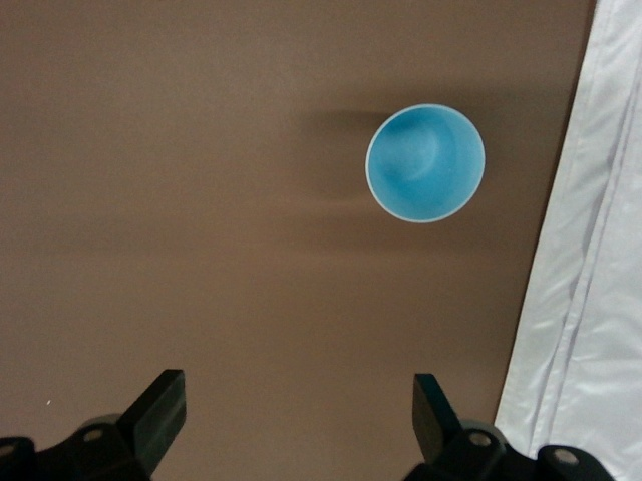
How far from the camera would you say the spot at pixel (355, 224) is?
Depth: 0.354 meters.

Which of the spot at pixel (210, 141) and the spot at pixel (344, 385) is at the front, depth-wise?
the spot at pixel (210, 141)

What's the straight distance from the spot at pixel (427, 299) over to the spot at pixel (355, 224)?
Looks like 0.103 meters.

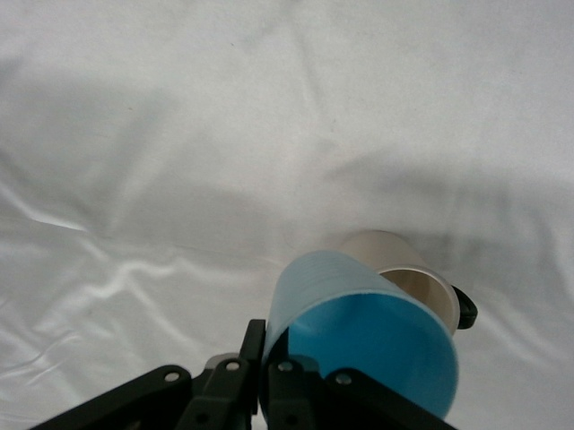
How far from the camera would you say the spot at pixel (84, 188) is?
Depth: 0.316 meters.

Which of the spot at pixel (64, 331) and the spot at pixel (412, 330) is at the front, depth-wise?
the spot at pixel (412, 330)

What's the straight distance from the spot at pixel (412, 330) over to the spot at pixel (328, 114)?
Looks like 0.192 meters.

